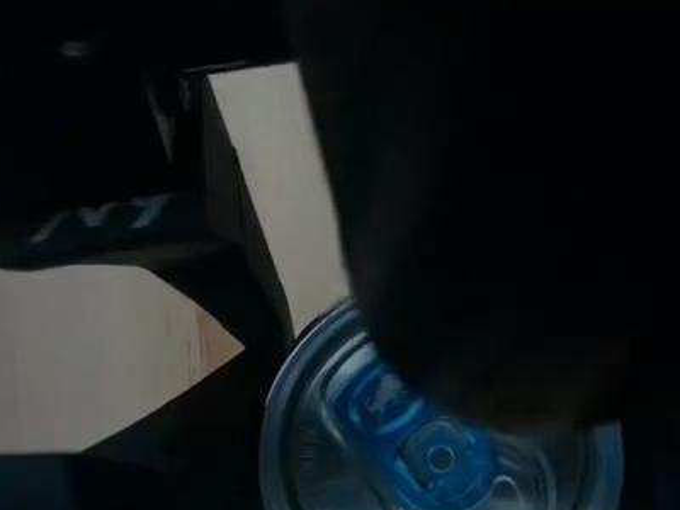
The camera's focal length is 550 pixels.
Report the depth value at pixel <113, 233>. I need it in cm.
Roughly 7.8 cm from the viewpoint.
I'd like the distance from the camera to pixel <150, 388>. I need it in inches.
It's 11.7 in away.
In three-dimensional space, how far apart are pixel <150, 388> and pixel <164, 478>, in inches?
Best guess: 10.6 in.
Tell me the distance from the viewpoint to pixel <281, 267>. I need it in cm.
Maybe 32.2 cm.
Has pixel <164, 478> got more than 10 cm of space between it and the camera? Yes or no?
No
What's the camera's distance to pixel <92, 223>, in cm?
Looks like 7.9 cm.
